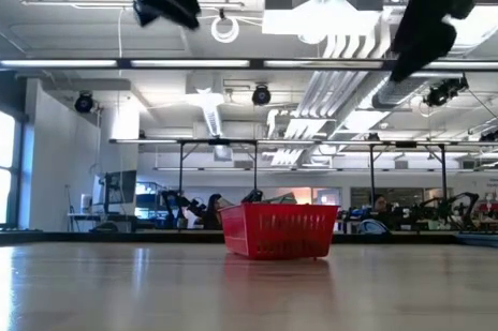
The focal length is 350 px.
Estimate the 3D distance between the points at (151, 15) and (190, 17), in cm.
9.9
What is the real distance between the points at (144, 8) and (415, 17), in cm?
30.8
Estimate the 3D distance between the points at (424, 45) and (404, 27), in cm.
10.5
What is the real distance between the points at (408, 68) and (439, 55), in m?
0.040
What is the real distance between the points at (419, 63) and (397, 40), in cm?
9.6
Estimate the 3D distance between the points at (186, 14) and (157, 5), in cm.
3.6
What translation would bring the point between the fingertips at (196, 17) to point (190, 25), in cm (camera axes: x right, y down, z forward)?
-0.9, 0.2, 1.4
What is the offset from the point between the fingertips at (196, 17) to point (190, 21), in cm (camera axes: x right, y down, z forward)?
-0.9, -0.2, 1.4
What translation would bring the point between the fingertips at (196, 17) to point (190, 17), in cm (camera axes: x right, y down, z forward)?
-0.9, -0.8, 1.5
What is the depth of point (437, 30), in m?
0.432
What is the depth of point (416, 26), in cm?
33.8
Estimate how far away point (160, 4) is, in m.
0.415
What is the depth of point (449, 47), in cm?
42.8
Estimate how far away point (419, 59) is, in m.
0.423
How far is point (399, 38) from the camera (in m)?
0.346
